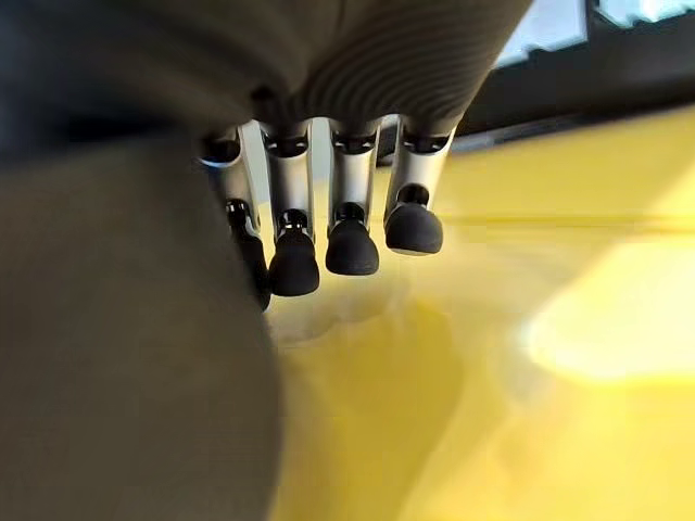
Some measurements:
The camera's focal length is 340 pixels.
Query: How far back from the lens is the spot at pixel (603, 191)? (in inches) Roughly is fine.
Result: Somewhere near 7 in.
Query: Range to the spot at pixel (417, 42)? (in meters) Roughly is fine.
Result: I'd say 0.07 m.
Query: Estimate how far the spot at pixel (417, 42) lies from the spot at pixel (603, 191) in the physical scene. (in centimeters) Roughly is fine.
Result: They're about 17 cm apart.
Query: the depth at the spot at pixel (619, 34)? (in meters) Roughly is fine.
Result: The depth is 0.18 m.
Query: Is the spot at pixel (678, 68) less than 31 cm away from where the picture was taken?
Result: yes
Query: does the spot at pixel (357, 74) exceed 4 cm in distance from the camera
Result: yes
